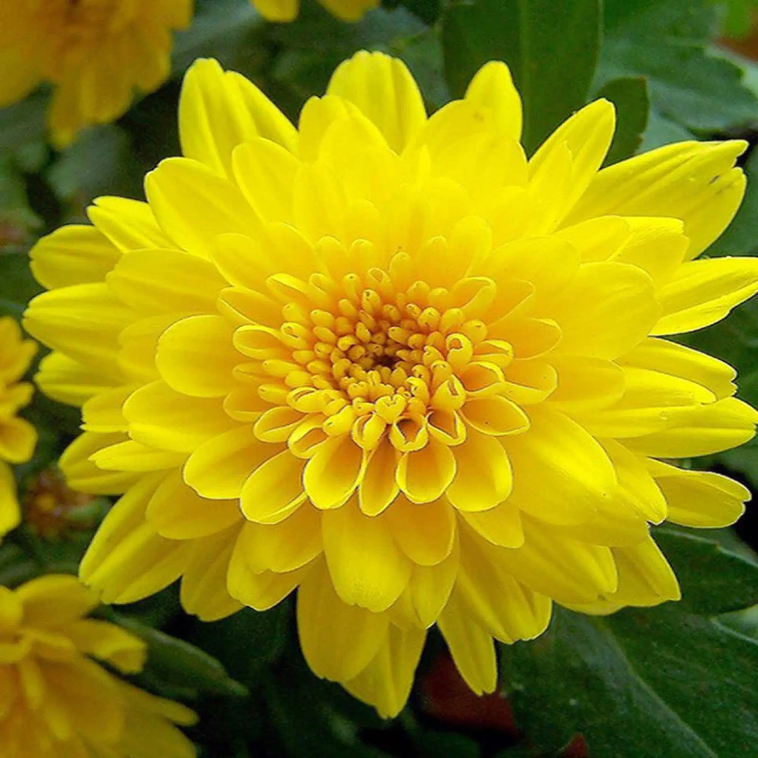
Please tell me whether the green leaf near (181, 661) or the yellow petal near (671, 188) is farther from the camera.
the green leaf
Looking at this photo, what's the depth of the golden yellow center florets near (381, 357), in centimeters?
~12.8 cm
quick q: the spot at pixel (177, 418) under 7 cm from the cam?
no
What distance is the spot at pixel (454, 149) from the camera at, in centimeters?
~12.2 cm
